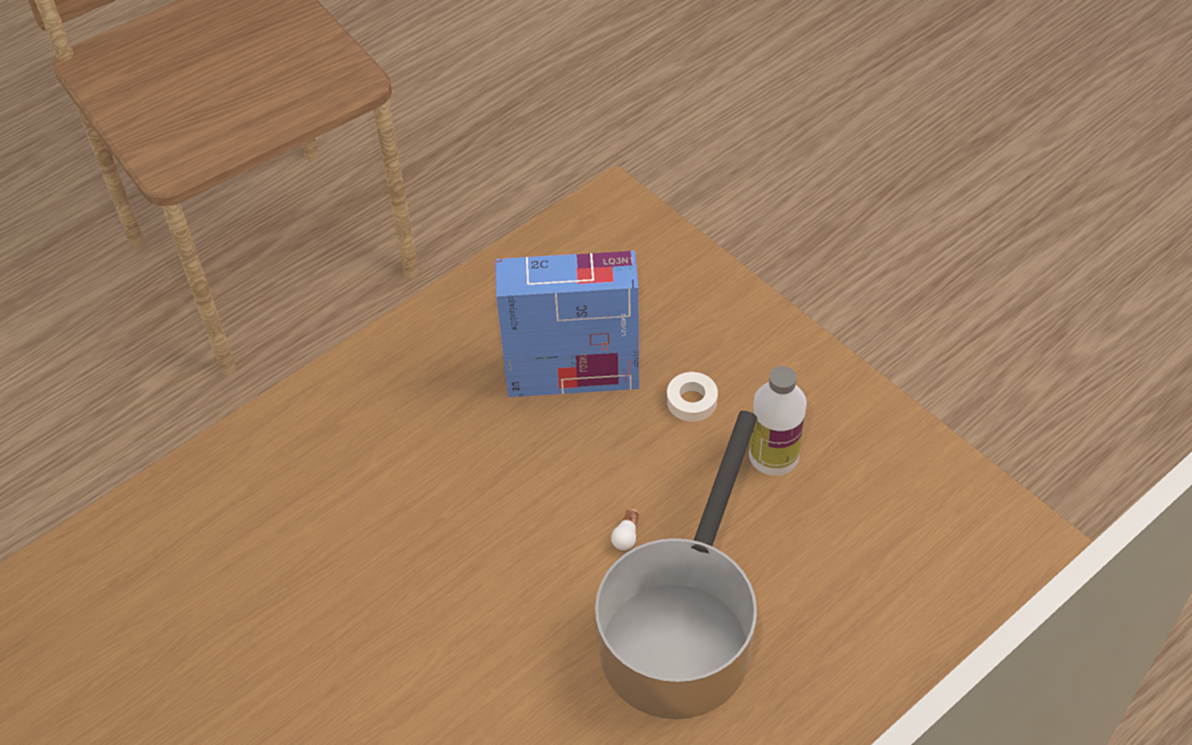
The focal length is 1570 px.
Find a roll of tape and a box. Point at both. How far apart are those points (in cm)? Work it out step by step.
Roll of tape: pixel (692, 408), depth ≈ 190.3 cm
Box: pixel (569, 322), depth ≈ 183.4 cm
Offset across the image ≈ 18.0 cm
Depth offset = 190.3 − 183.4 = 6.9 cm
Straight-line distance = √(offset across the image² + depth offset²) = √(18.0² + 6.9²) = 19.3 cm
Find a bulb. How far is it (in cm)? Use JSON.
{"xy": [626, 531], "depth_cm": 178.9}
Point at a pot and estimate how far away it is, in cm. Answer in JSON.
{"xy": [681, 612], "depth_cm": 175.1}
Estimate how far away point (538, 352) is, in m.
1.875
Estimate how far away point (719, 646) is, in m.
1.724
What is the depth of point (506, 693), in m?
1.701
